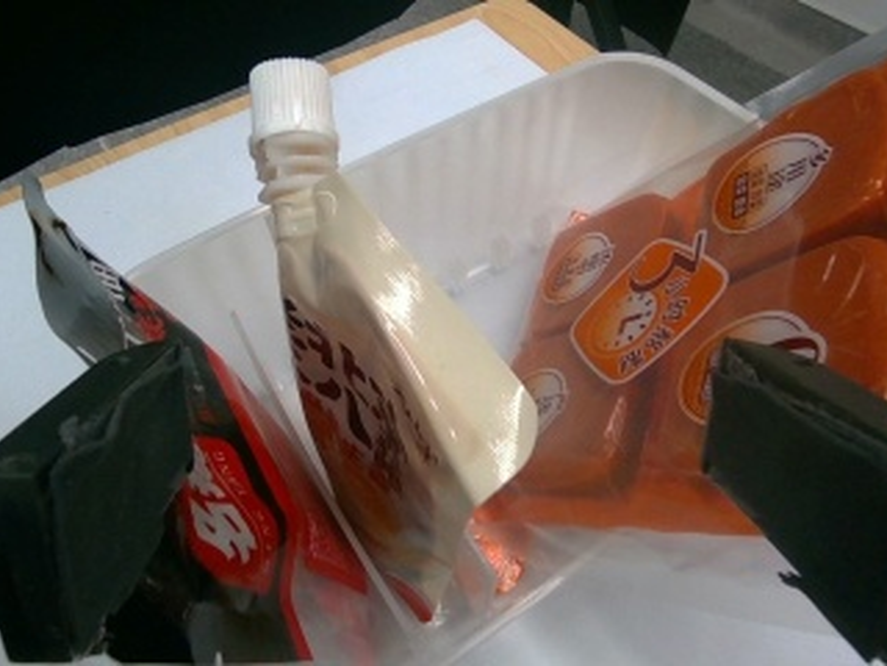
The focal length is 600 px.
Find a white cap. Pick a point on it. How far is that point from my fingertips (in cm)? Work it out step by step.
Where the fingertips would meet: pixel (442, 367), depth ≈ 11.2 cm
White cap: pixel (286, 79), depth ≈ 12.2 cm
Forward = object depth - fingertip depth = 12.2 - 11.2 = 1.0 cm
Right of the fingertips ≈ -3.1 cm
Down from the fingertips ≈ -5.8 cm
Straight-line distance = √(forward² + right² + down²) = √(1.0² + (-3.1)² + (-5.8)²) = 6.7 cm
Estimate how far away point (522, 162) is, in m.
0.26
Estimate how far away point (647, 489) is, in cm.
17.0
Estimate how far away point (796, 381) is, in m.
0.08
